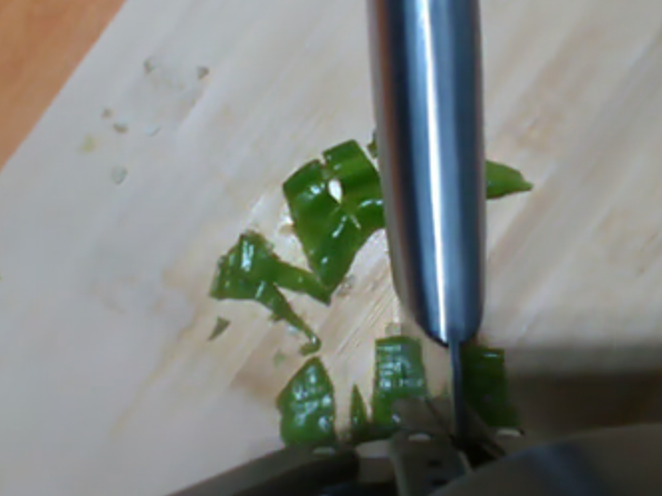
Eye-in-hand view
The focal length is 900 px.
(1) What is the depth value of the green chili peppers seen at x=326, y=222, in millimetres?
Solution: 257 millimetres.
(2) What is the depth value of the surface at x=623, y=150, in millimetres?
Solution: 263 millimetres.
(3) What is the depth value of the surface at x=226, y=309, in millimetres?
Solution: 263 millimetres.
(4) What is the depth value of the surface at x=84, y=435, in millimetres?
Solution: 264 millimetres.
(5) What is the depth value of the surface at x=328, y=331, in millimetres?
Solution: 262 millimetres.
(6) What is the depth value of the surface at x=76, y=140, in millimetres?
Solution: 265 millimetres.
